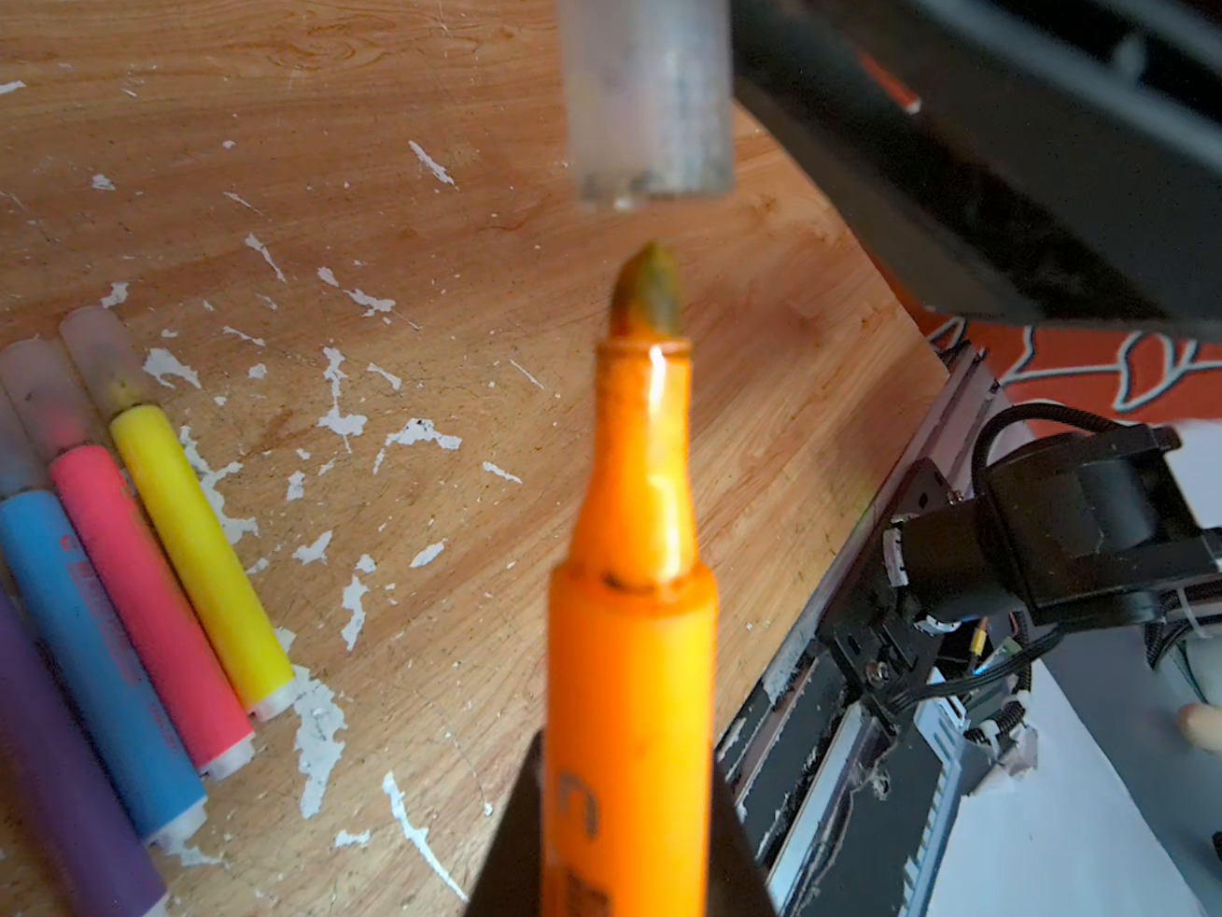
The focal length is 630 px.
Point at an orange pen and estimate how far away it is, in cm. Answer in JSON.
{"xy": [630, 604], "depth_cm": 4.9}
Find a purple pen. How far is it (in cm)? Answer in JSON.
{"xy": [82, 826], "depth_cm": 15.6}
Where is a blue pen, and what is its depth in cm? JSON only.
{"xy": [133, 733], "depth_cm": 16.8}
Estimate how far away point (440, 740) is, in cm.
21.9
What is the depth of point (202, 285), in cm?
23.6
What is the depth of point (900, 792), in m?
0.328
